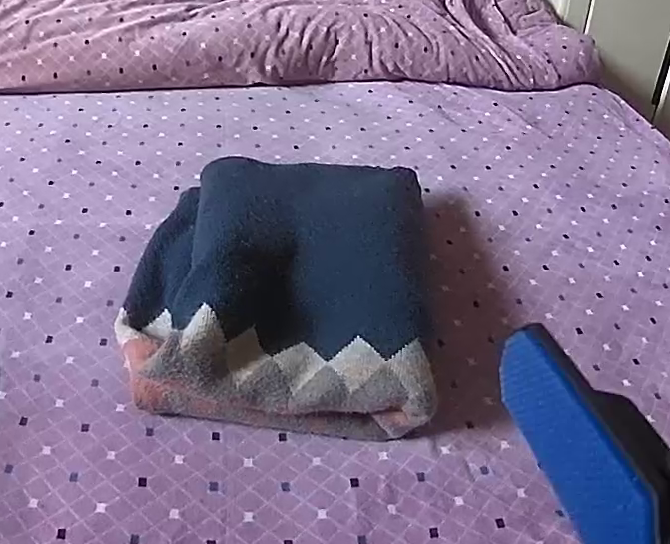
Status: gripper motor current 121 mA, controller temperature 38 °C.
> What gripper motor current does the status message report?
121 mA
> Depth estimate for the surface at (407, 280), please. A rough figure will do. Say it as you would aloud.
Fifty-one centimetres.
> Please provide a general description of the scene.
A folded textile rests on a bed covered with a patterned sheet, and rumpled bedding lies across the far end. Part of a gripper with a flat pad extends into view from the lower right.
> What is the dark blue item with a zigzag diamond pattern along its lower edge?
It is a folded knitted garment or similar piece of fabric.
